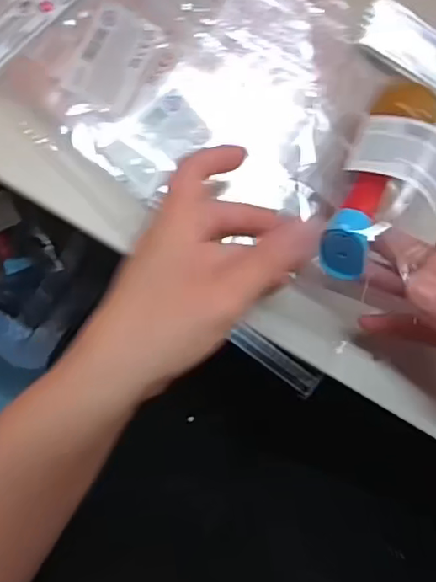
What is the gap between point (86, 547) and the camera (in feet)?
1.465

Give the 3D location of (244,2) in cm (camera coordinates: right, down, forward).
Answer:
(1.6, -17.9, 36.2)

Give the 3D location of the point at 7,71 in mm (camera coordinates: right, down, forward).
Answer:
(-125, -130, 345)

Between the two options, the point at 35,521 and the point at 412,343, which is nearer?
the point at 35,521

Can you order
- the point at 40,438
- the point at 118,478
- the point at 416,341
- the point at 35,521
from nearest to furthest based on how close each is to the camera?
the point at 40,438, the point at 35,521, the point at 416,341, the point at 118,478

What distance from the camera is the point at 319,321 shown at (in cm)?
35.8

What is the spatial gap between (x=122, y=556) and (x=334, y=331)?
25.0cm

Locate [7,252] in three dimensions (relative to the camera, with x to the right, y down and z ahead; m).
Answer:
(-0.238, -0.044, 0.654)

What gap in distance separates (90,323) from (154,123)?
0.475 feet

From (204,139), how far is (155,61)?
0.058m

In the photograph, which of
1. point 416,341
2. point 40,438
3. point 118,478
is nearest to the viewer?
point 40,438

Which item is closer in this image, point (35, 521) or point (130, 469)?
point (35, 521)

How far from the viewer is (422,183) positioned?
30.3cm

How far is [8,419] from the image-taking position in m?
0.264

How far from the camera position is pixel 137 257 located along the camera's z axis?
27.0 centimetres

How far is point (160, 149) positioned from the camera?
0.345 meters

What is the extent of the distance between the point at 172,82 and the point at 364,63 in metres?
0.120

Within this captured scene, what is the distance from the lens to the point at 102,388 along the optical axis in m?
0.256

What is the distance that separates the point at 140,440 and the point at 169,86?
27.9 cm

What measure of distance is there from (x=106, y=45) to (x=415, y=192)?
0.201 metres

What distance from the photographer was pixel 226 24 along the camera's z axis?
0.360 metres

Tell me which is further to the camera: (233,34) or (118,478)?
(118,478)

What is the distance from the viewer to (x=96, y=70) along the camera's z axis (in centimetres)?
35.0
